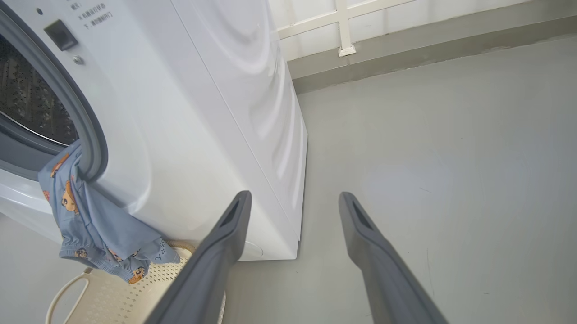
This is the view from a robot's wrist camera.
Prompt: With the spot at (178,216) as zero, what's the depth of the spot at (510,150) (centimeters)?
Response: 9.2cm

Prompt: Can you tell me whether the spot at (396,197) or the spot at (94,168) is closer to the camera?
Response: the spot at (94,168)

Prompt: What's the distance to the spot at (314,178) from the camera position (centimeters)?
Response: 56.0cm

